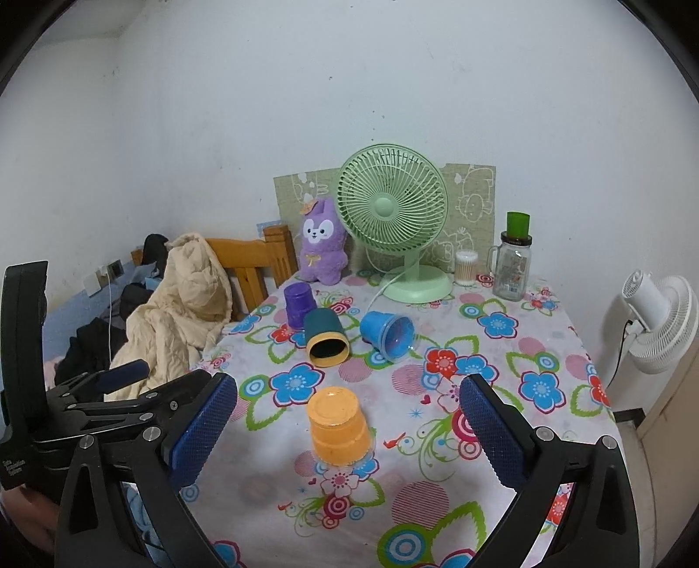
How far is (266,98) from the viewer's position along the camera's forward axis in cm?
58.4

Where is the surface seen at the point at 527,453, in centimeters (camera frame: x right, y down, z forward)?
(5.3, 4.5, 5.6)

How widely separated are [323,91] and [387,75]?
171 millimetres

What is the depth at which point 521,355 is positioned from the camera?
1.214 feet

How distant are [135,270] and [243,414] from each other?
3.458 ft

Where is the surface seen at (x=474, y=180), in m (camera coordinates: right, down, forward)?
(0.307, -0.287, 0.552)

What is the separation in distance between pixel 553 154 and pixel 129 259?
6.049ft

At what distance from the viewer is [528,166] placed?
0.484m

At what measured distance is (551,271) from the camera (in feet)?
1.899

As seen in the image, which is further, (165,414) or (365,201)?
(365,201)

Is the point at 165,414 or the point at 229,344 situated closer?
the point at 165,414

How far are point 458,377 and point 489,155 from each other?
0.511 m

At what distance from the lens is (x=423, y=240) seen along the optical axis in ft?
1.589

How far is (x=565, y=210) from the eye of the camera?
0.494m

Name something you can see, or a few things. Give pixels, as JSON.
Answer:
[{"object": "white fan", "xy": [659, 314]}]

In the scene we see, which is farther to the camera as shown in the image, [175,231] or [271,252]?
[175,231]

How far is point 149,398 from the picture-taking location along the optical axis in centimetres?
10.5

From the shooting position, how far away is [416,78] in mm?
467
